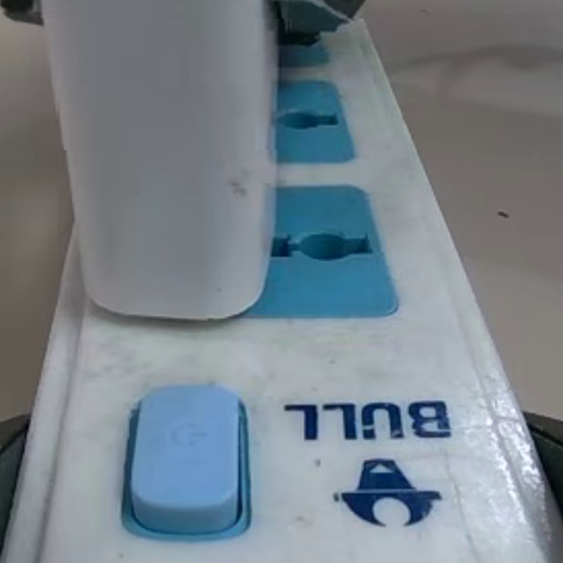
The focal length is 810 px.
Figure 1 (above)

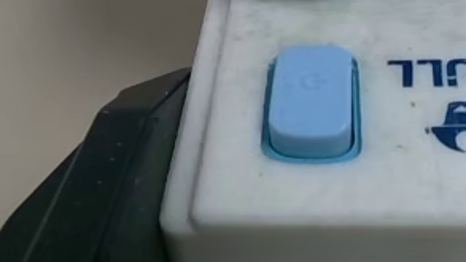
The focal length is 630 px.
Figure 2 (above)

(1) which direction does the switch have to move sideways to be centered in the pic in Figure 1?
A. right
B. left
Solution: A.
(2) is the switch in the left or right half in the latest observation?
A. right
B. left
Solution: A.
